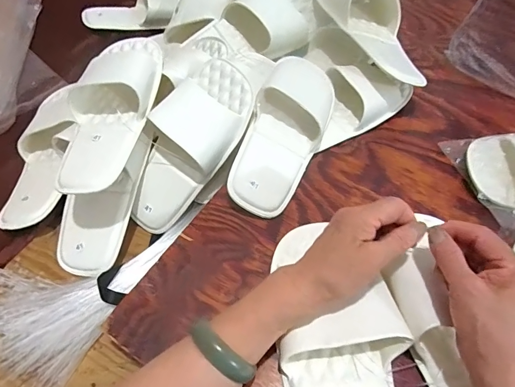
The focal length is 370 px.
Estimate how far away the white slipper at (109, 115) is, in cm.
44.6
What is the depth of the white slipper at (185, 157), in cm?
46.2
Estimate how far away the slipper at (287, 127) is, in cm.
46.8
